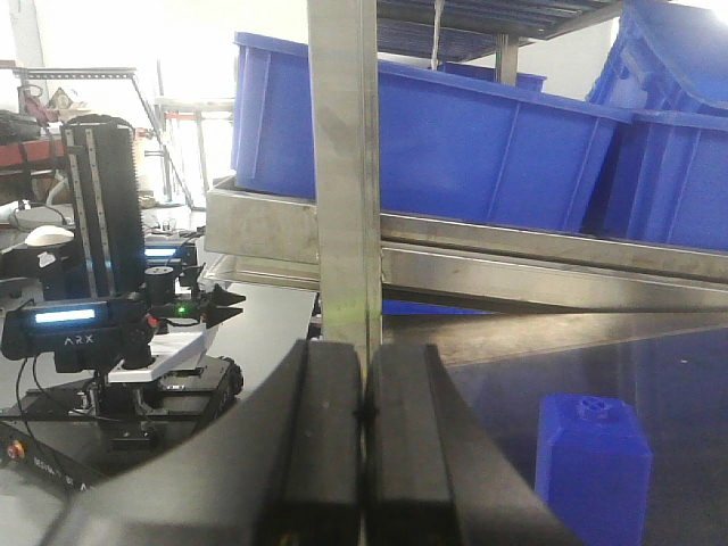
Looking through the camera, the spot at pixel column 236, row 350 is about 213.3 cm away.
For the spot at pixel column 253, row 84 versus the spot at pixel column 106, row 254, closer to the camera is the spot at pixel column 253, row 84.
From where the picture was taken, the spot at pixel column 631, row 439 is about 25.0 cm away.
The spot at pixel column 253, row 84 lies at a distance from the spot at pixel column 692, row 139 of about 48.1 cm.
